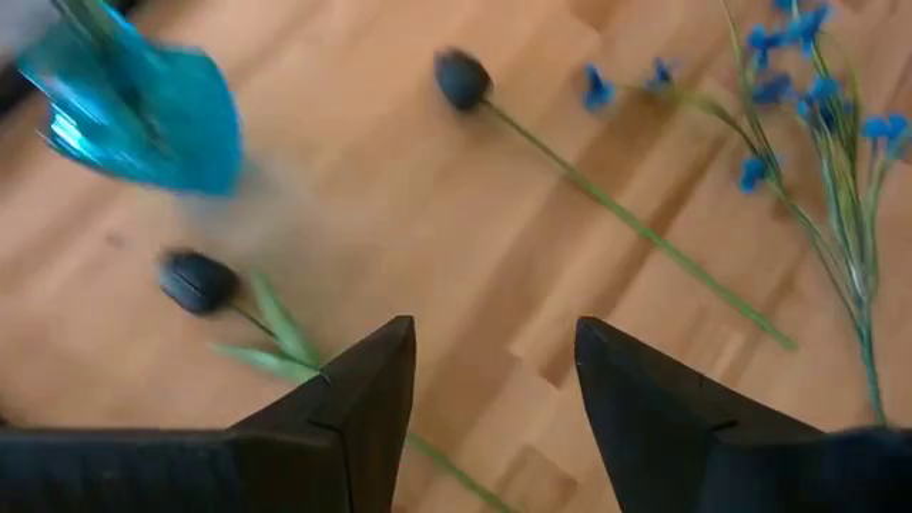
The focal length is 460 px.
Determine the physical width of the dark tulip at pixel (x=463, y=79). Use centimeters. 3.3 cm
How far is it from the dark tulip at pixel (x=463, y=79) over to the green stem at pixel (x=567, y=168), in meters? 0.100 m
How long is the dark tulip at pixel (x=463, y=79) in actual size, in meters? 0.047 m
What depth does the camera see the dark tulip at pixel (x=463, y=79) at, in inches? 13.0 in
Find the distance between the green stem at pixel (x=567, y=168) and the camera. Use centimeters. 34.6 cm
